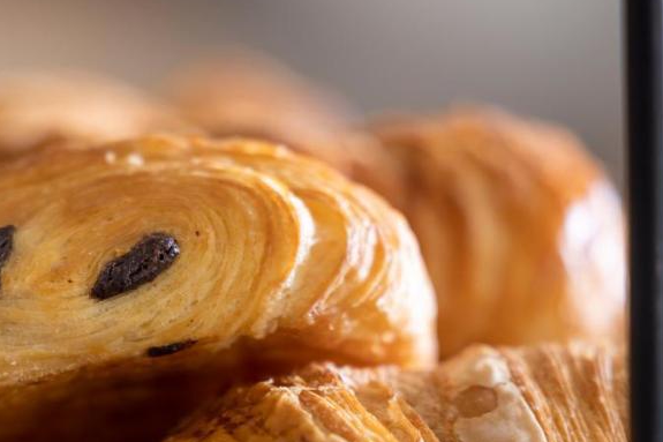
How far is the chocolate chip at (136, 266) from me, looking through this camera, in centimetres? ~28.0 centimetres
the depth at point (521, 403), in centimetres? ~28.1 centimetres
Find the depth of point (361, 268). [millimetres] ~285 millimetres
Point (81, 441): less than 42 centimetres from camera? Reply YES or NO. YES
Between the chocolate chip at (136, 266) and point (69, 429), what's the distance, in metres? ~0.035 metres
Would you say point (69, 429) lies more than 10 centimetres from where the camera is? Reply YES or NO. YES
